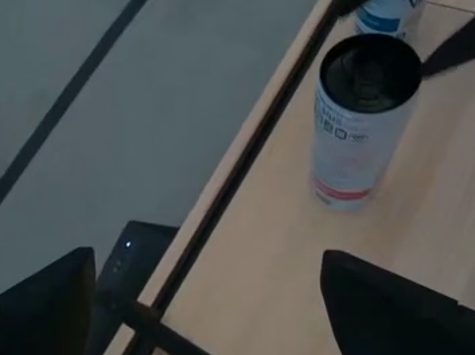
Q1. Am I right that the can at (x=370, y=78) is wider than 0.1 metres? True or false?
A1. false

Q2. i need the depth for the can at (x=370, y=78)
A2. The camera is 0.242 metres from the can at (x=370, y=78).

